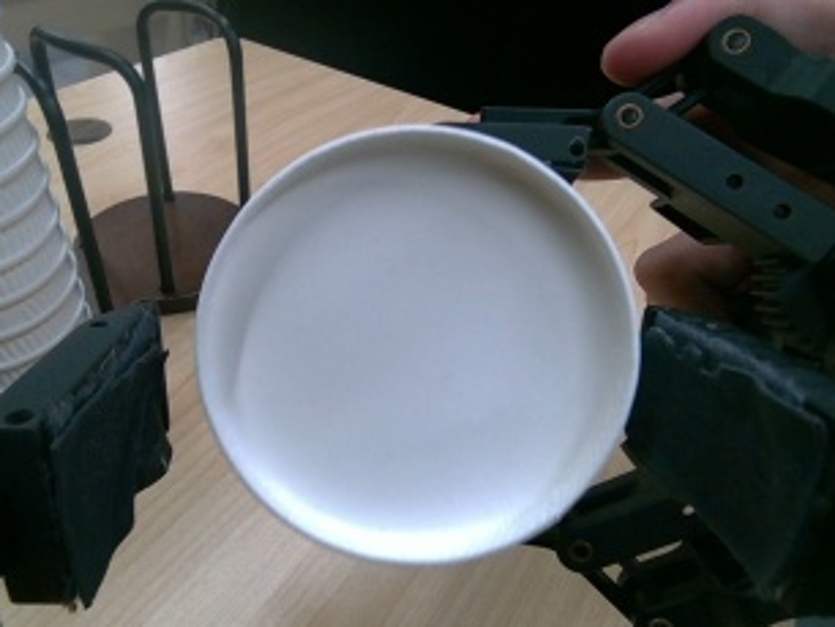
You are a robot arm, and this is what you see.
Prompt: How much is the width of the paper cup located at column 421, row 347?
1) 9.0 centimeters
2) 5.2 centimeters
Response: 2

